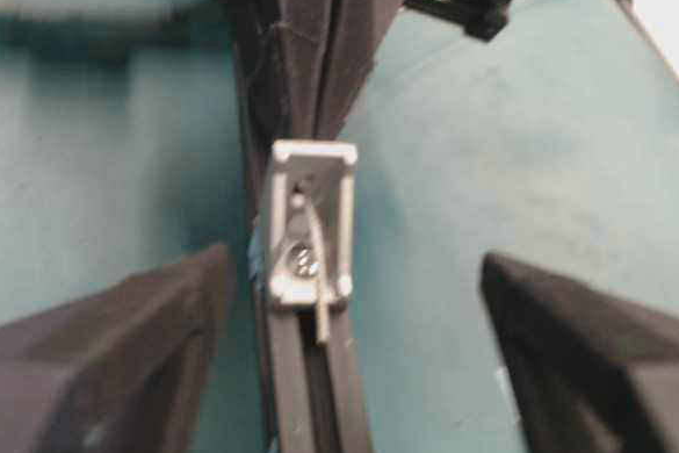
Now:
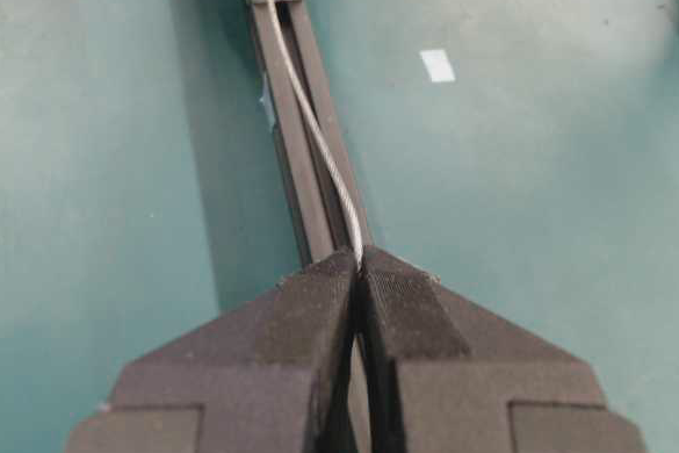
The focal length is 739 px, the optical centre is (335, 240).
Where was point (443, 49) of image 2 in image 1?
hidden
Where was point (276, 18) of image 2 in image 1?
[303, 335]
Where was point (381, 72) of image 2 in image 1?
[448, 402]
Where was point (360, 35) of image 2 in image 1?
[417, 334]
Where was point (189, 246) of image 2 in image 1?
out of view
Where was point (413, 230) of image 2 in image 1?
out of view
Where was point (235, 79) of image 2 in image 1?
[224, 402]
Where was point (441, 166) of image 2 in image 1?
out of view
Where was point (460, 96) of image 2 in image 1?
out of view
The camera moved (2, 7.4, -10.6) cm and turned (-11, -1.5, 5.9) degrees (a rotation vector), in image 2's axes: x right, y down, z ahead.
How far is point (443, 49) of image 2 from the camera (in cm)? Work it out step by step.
Match in image 1: hidden, so can't triangulate
Depth ≈ 32.9 cm
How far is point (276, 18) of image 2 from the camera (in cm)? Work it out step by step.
Match in image 1: (303, 335)
Lens distortion: small
Without the rotation = (303, 335) rotated by (11, 1.5, -5.9) degrees = (325, 195)
Disparity in y = 195 - 18 = 177 px
Pixels from centre = 195 - 240 = -45 px
Depth = (focal length × move down - pixels from centre × move ahead) / disparity = (739 × 7.4 - (-45) × (-10.6)) / 177 = (5468.6 - 477) / 177 = 4991.6 / 177 = 28.2 cm
